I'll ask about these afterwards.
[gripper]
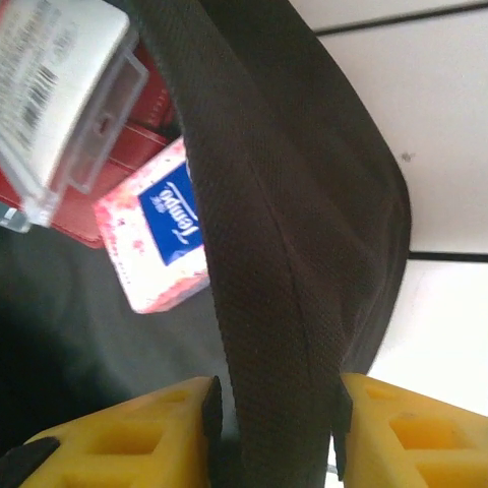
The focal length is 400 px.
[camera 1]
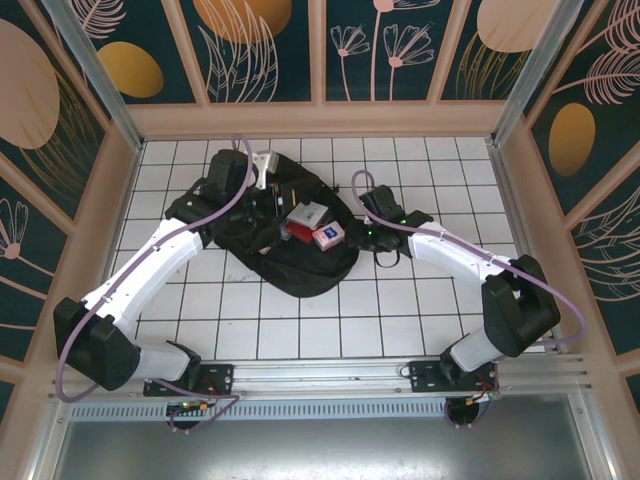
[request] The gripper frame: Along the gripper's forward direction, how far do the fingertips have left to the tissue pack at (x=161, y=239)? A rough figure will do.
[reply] 7 centimeters.
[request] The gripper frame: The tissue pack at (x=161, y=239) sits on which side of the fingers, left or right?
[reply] Left.
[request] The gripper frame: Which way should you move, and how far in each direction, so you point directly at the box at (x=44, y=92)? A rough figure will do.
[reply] 8 centimeters to the left and 6 centimeters up.
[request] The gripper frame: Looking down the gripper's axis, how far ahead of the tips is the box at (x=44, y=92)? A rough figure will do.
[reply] 9 centimeters.
